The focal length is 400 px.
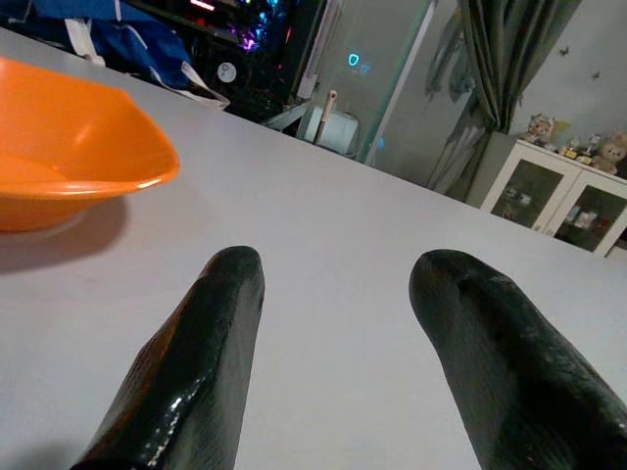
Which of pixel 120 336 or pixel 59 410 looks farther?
pixel 120 336

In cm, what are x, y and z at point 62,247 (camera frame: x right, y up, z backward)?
(-12.4, -0.8, -19.7)

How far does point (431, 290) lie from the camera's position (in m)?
0.093

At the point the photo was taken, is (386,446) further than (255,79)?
No

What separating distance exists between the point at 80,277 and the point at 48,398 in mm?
68

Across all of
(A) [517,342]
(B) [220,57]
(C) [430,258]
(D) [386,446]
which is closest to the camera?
(A) [517,342]

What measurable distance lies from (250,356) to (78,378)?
0.080 meters

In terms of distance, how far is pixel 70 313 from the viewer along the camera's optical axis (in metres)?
0.160

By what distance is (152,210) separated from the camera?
0.259 metres

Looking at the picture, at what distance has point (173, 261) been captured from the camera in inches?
8.61

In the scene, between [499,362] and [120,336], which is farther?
[120,336]

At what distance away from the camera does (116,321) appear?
165 millimetres

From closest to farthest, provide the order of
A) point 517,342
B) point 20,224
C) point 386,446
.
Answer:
1. point 517,342
2. point 386,446
3. point 20,224

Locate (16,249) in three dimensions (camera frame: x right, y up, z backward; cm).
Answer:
(-13.8, -0.9, -18.4)

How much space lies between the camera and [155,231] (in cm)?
23.9

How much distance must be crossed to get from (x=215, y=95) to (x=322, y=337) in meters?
0.747

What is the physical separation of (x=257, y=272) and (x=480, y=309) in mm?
50

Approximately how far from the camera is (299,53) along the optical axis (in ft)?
3.914

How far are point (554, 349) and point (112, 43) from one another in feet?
3.158

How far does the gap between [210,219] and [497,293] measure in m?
0.231

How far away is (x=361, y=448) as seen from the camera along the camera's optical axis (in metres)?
0.147

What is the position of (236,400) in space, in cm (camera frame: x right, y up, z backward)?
(-1.4, -3.2, -7.6)

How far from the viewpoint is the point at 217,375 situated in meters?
0.061
